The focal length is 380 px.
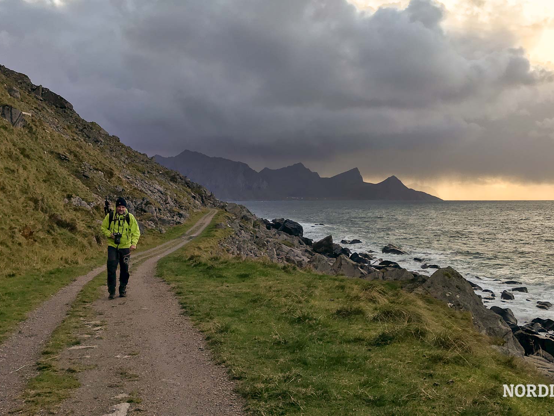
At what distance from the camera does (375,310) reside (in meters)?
13.2

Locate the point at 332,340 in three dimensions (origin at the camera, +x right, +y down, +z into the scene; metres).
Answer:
(1.45, 3.47, 9.83)

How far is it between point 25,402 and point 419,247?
72203 mm

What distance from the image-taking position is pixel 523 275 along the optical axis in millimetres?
46920

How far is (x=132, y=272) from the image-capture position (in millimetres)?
21352

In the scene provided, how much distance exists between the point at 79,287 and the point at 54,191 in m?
21.9

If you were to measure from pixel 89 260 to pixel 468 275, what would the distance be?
1660 inches

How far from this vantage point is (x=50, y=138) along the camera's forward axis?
5121 centimetres

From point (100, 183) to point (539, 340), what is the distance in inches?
1898

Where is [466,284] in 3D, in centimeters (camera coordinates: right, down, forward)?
(981, 394, 1921)

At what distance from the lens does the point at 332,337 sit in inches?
399

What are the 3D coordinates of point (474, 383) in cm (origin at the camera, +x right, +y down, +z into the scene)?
(392, 347, 735)

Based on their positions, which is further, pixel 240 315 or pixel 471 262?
pixel 471 262

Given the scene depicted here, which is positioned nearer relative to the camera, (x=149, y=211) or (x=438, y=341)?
(x=438, y=341)

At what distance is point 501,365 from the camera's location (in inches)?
356

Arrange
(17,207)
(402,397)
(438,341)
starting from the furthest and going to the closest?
1. (17,207)
2. (438,341)
3. (402,397)

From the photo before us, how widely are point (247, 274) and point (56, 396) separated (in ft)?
44.5

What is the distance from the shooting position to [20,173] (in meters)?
30.7

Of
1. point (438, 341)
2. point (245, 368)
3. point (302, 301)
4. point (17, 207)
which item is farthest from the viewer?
point (17, 207)

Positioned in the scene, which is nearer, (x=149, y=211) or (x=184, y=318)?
(x=184, y=318)

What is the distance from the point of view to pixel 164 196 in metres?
68.1

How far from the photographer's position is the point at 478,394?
6870mm

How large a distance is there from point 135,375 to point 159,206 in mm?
52435
